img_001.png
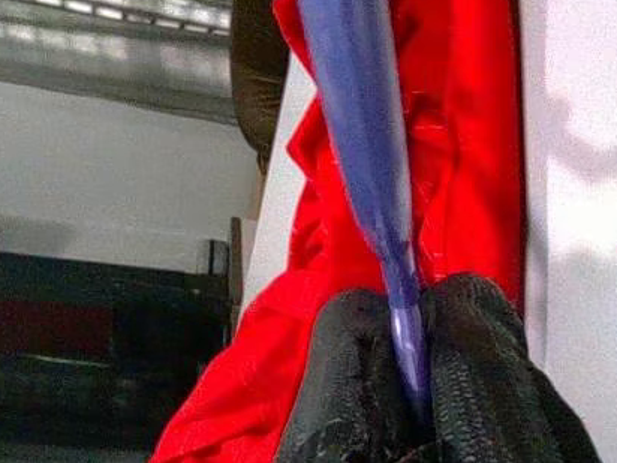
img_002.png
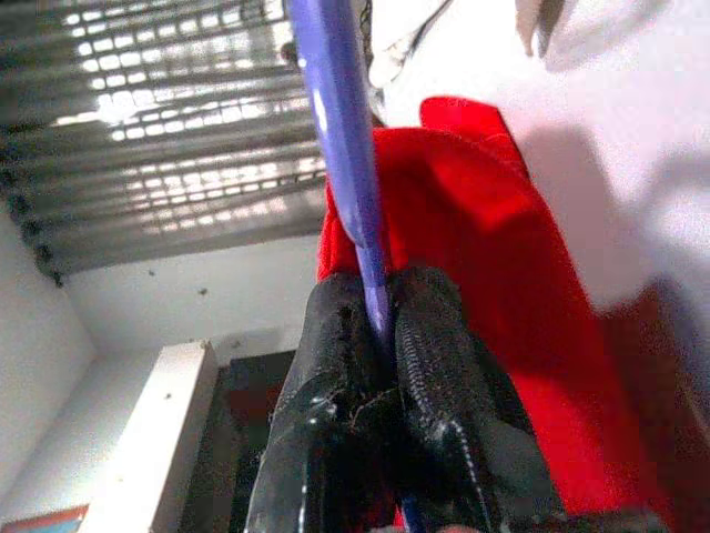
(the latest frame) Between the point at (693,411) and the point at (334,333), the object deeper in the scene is the point at (693,411).
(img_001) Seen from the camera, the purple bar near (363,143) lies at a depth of 64 millimeters.
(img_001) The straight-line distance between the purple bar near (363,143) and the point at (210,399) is 346 millimeters.
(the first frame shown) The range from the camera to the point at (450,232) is 207 millimeters.
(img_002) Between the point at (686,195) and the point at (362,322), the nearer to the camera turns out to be the point at (362,322).
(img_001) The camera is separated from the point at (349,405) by 65 millimeters.
